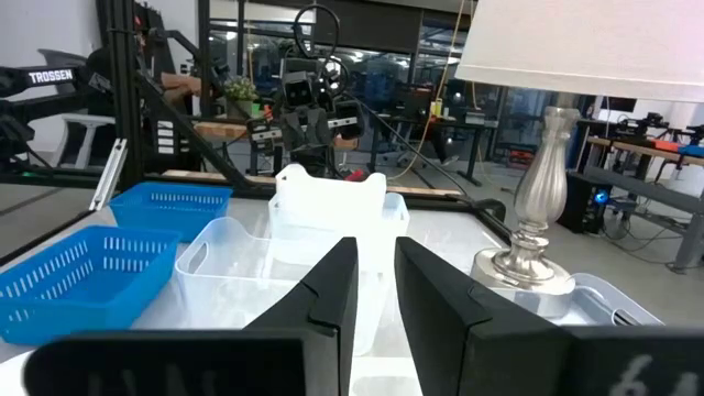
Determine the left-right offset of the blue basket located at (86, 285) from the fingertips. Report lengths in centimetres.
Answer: 30.5 centimetres to the left
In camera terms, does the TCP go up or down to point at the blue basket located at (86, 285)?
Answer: down
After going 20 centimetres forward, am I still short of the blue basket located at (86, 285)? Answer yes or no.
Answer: yes
